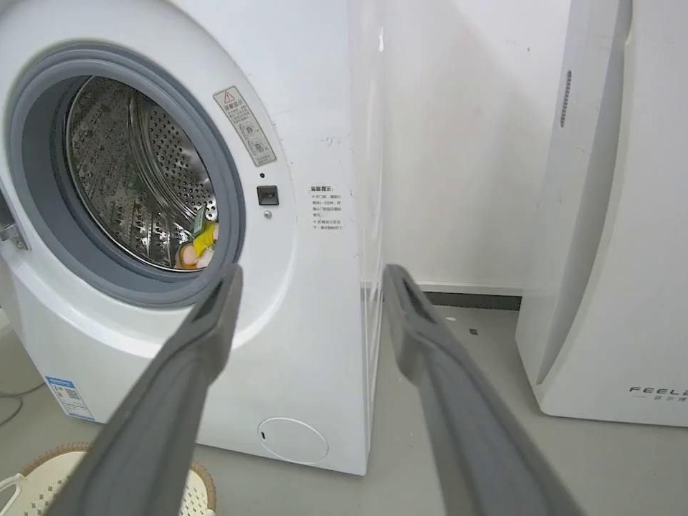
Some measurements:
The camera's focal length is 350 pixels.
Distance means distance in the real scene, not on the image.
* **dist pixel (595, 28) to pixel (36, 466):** 0.943 metres
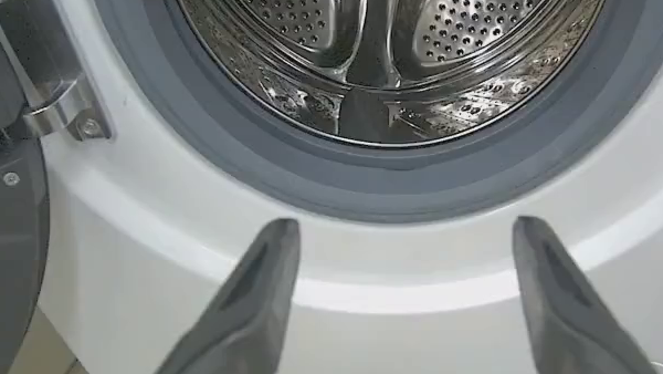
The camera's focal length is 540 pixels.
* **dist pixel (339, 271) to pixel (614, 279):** 0.219 metres
